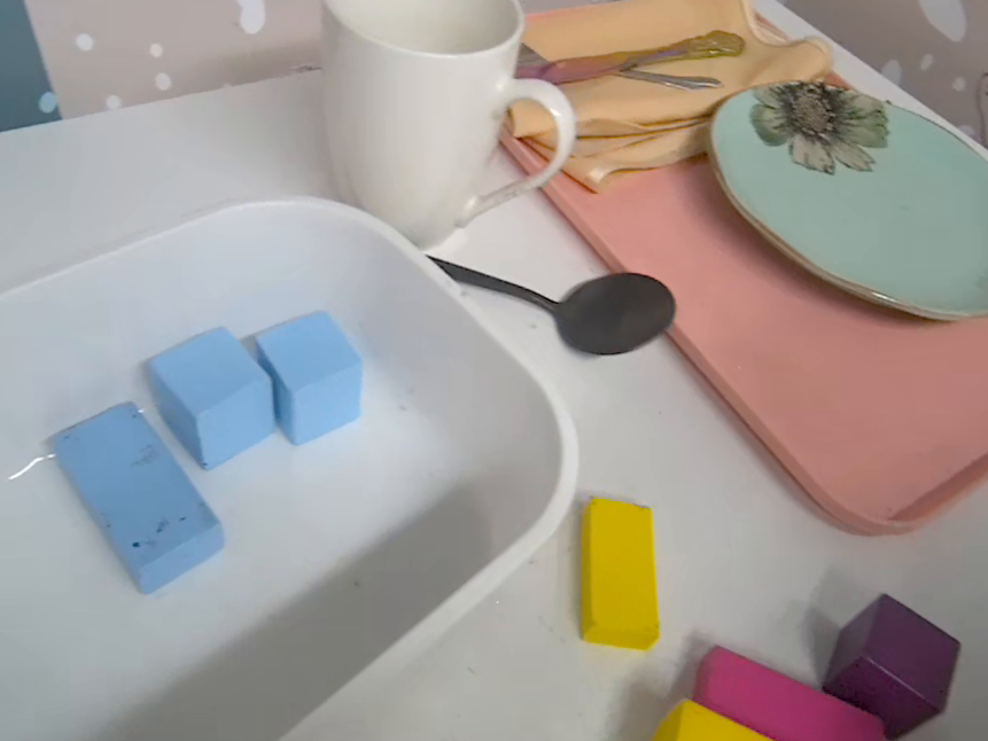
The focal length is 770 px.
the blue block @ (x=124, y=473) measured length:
6 cm.
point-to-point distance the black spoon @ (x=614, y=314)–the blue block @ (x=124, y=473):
21 cm.
